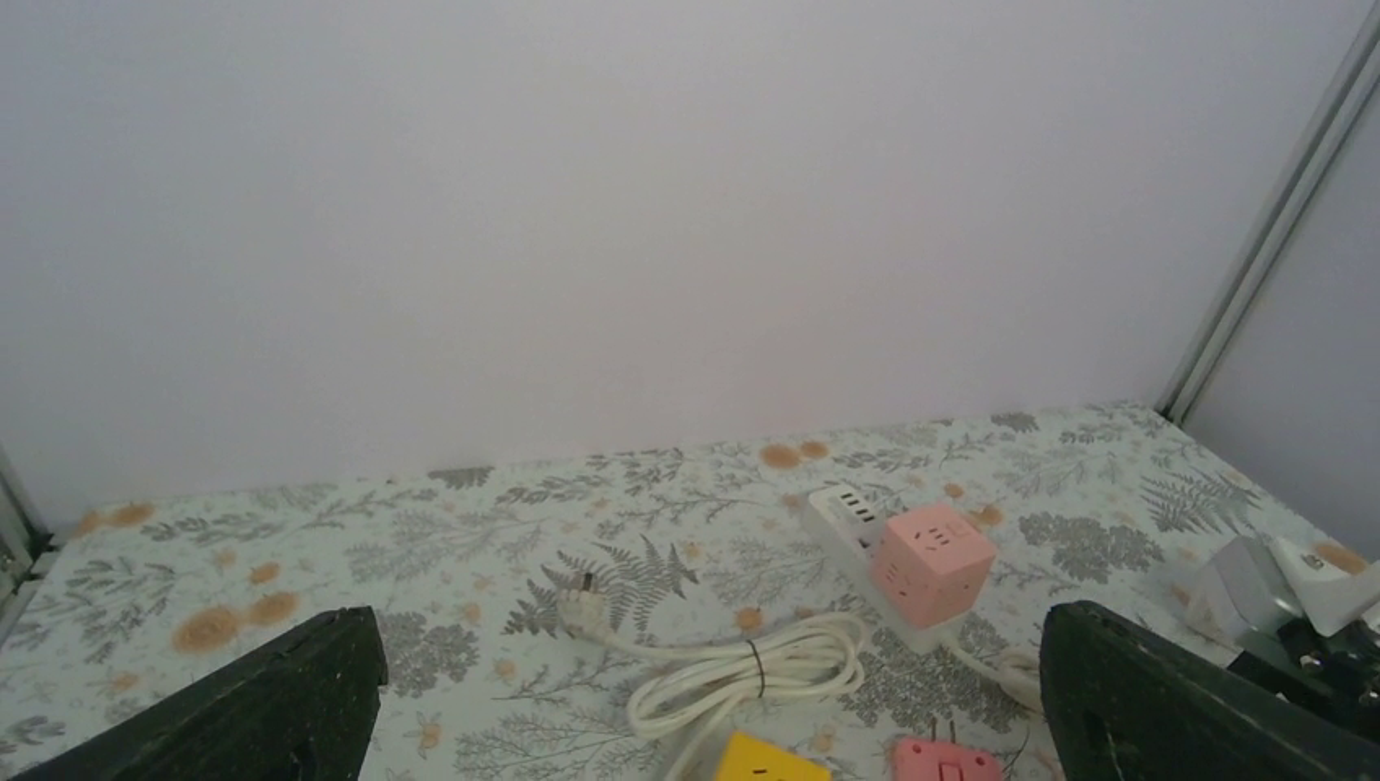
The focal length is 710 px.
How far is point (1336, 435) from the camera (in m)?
0.724
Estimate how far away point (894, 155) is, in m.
0.597
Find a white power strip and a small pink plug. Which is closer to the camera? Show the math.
White power strip: at (845, 524), depth: about 59.8 cm
Small pink plug: at (931, 557), depth: about 48.8 cm
Depths: 48.8 < 59.8
Closer: small pink plug
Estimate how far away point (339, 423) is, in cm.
59.9
